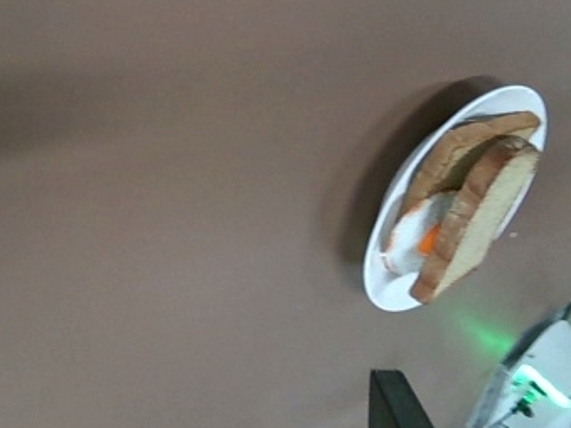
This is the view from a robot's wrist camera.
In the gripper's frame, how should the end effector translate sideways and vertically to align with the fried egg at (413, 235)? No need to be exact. 0.17 m to the right and 0.05 m down
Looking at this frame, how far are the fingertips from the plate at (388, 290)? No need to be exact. 0.44 m
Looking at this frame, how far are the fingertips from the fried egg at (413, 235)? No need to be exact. 0.41 m
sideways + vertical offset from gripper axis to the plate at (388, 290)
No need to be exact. 0.16 m to the right and 0.11 m down
